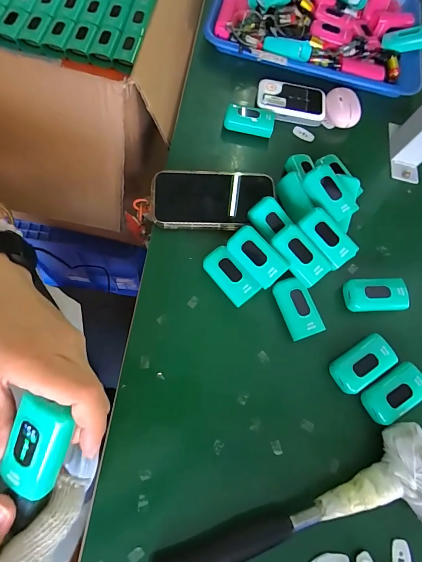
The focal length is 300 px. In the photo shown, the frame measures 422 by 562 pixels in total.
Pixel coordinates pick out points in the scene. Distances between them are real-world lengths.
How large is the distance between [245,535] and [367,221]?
0.369 m

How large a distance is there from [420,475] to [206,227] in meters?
0.316

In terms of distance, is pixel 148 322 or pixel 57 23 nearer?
pixel 148 322

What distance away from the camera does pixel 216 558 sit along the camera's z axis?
0.250 m

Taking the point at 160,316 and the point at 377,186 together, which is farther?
the point at 377,186

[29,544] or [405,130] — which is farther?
[405,130]

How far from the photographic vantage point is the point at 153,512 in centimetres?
26.9

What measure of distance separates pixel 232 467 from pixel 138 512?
0.091m

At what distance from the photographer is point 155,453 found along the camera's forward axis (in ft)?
0.938

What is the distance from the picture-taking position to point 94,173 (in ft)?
1.337

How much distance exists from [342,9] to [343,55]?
0.108 metres

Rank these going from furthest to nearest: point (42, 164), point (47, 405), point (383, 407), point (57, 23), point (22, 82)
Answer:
point (57, 23) → point (42, 164) → point (22, 82) → point (383, 407) → point (47, 405)

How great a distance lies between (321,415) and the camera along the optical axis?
310 millimetres

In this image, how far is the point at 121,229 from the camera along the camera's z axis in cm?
45.8

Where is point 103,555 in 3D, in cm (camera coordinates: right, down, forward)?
(-9.0, 23.3, 25.4)

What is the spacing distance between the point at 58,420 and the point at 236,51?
0.507m

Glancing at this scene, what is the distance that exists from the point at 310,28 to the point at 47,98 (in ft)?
1.333

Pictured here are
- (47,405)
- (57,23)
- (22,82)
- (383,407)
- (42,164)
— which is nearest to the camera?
(47,405)

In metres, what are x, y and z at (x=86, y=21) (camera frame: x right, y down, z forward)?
(-0.194, -0.405, 0.470)

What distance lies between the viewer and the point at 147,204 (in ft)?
1.223

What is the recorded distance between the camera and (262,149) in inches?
17.19

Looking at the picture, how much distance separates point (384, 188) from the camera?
41.9 cm

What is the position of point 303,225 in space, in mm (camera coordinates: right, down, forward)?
(100, -60, 325)
